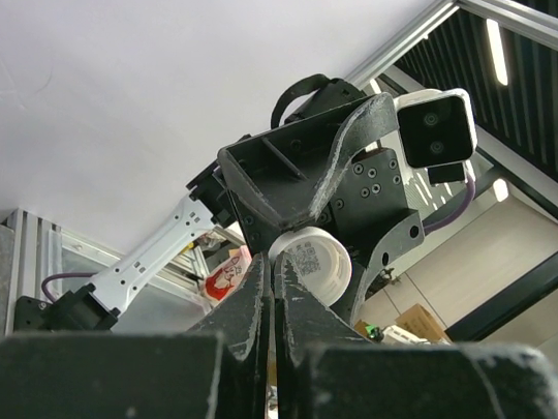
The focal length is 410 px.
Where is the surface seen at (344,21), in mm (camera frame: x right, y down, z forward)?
(123, -353, 755)

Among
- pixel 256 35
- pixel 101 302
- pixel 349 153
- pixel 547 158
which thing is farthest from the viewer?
pixel 547 158

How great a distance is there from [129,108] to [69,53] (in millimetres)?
127

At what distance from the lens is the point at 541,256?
3.63 meters

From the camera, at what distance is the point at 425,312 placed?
139.99 inches

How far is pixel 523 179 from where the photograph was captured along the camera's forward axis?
3.80 metres

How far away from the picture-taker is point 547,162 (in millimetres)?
3575

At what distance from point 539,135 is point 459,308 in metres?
1.69

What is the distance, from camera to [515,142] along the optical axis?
379.8cm

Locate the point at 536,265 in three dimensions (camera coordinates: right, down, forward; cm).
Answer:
(232.4, 50.3, 362.7)

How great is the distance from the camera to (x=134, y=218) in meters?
0.89

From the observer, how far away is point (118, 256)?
925 millimetres

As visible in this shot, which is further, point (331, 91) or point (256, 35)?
point (256, 35)

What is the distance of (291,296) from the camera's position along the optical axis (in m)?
0.10

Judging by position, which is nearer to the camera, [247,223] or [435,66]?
[247,223]

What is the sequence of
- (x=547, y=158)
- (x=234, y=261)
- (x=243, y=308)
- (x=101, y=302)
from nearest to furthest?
(x=243, y=308) < (x=101, y=302) < (x=234, y=261) < (x=547, y=158)

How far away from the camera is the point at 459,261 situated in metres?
3.98

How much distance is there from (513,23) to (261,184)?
2.383ft

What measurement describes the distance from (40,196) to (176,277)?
409 mm

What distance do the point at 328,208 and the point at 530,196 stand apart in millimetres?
4259

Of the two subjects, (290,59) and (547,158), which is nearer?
(290,59)

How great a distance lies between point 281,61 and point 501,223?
12.637 feet

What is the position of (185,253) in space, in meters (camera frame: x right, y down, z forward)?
(-0.272, 0.129, 1.179)
